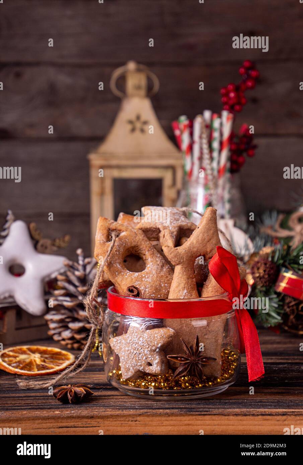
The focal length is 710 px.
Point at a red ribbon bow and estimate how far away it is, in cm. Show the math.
Position in the image: (244, 319)
Edge pixels: (219, 246), (260, 377)
Size in pixels = √((260 − 219)² + (377 − 246)²) = 137 px
Physical size ≈ 10.5 cm
Distance from the camera = focal length × physical size / size in pixels = 710 × 10.5 / 137 = 54.4 cm
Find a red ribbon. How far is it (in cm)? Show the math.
Position in the image: (204, 308)
Edge pixels: (107, 291), (251, 319)
Size in pixels = √((251 − 107)² + (319 − 291)²) = 147 px
Physical size ≈ 11.2 cm
Distance from the camera = focal length × physical size / size in pixels = 710 × 11.2 / 147 = 54.1 cm
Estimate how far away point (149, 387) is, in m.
0.529
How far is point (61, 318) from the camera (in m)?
0.656
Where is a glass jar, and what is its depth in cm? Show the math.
Position in the image: (187, 329)
Edge pixels: (103, 350), (239, 350)
Size in pixels = 239 − 103 = 136 px
Physical size ≈ 10.2 cm
Distance from the camera = focal length × physical size / size in pixels = 710 × 10.2 / 136 = 53.2 cm
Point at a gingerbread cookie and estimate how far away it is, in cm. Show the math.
Position in the image: (189, 291)
Edge pixels: (205, 373), (206, 208)
Size in pixels = √((206 − 205)² + (373 − 208)²) = 165 px
Physical size ≈ 12.6 cm
Distance from the camera = focal length × physical size / size in pixels = 710 × 12.6 / 165 = 54.2 cm
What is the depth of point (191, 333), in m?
0.527
